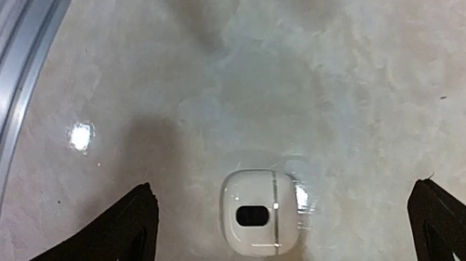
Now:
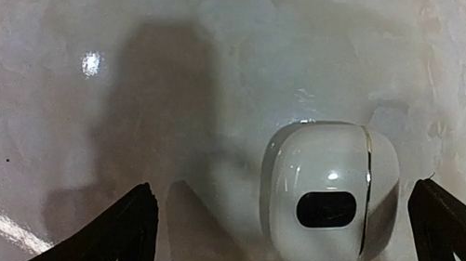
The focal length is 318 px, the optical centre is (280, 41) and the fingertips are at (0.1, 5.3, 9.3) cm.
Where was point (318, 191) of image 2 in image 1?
[246, 205]
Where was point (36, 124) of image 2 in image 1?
[79, 178]
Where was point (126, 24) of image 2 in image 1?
[134, 117]
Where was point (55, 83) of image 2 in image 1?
[90, 153]
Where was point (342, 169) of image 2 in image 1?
[259, 193]
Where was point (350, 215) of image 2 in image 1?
[265, 219]
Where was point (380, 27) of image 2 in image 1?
[288, 111]
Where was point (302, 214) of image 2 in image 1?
[239, 218]
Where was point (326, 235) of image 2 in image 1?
[254, 231]
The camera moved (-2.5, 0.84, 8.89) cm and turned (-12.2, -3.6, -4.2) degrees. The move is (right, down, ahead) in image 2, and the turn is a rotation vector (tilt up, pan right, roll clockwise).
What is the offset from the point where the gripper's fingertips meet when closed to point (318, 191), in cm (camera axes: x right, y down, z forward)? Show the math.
Match in image 1: (246, 205)
Lens distortion: too large to triangulate
Estimated depth ~ 9.0 cm
Right of the camera ~ 1.2 cm
Down from the camera ~ 4.6 cm
Offset = (right, down, depth) - fingertips = (1.2, 4.6, 9.0) - (0.1, 5.3, 9.3) = (1.1, -0.7, -0.3) cm
Between the fingers? yes
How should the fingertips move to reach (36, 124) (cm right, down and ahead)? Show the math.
Match in image 1: (79, 178)
Lens distortion: too large to triangulate
Estimated depth ~ 10.2 cm
Right of the camera ~ -10.1 cm
Down from the camera ~ 3.5 cm
Offset = (right, down, depth) - fingertips = (-10.1, 3.5, 10.2) - (0.1, 5.3, 9.3) = (-10.2, -1.8, 0.9) cm
Between the fingers? no
